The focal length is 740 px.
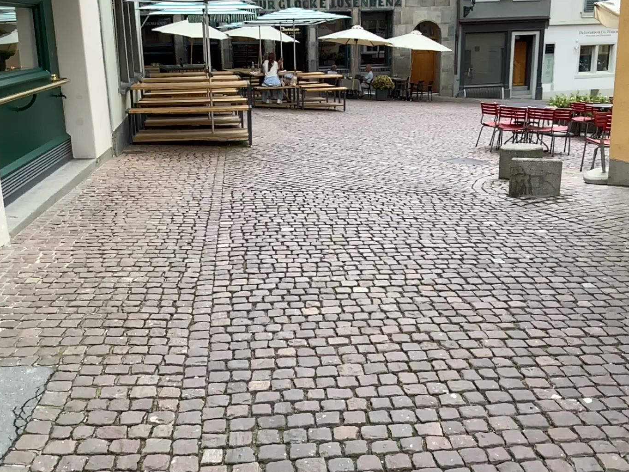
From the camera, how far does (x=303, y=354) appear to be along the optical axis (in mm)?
3540

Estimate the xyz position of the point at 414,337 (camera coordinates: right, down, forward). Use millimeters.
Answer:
(503, 510, 3729)

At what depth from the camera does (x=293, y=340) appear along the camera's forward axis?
3.70 m

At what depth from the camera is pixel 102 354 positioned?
3.50 meters

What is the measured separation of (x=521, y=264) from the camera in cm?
495

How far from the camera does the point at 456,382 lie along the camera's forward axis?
323 cm

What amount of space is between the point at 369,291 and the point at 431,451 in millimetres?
1776

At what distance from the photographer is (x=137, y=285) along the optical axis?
14.7 ft

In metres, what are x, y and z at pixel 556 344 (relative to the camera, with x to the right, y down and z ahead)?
(1.18, 0.53, 3.63)

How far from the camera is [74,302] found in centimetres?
416

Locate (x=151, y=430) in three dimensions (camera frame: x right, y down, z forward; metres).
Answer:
(-0.63, 0.75, 2.84)

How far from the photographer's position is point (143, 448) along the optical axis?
272cm

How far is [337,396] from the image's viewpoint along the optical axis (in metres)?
3.13
